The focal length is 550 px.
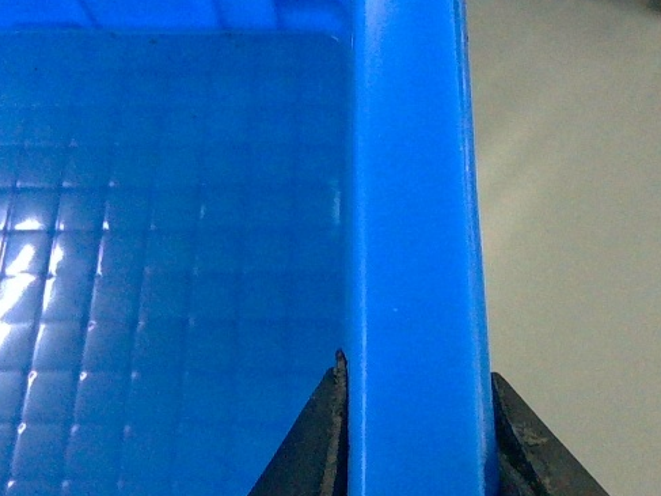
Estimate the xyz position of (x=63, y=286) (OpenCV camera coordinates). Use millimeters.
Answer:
(-116, 17, 240)

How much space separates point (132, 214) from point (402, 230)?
199 millimetres

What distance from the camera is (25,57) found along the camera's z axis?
0.275m

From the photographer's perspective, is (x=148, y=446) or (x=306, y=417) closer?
(x=306, y=417)

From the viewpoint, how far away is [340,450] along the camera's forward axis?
0.069m

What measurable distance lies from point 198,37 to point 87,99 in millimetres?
61

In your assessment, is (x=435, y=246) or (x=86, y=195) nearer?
(x=435, y=246)

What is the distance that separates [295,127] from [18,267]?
138 millimetres

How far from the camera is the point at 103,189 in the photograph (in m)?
0.252

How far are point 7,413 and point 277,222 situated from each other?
0.134 metres

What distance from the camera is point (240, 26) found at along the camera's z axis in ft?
0.861

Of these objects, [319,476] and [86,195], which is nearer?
[319,476]

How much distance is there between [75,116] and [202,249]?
9.6 centimetres

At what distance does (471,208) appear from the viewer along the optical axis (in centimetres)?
7.6

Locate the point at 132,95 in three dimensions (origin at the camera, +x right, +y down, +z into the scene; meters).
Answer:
(-0.095, -0.073, 0.264)

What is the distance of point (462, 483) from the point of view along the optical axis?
67 mm

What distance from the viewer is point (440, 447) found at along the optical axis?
6.8 centimetres

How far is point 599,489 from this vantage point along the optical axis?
2.66 inches

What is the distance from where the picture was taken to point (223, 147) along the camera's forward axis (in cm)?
25.4

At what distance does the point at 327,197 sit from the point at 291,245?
0.088 feet

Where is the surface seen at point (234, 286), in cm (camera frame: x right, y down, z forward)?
(-4.1, 1.6, 23.2)
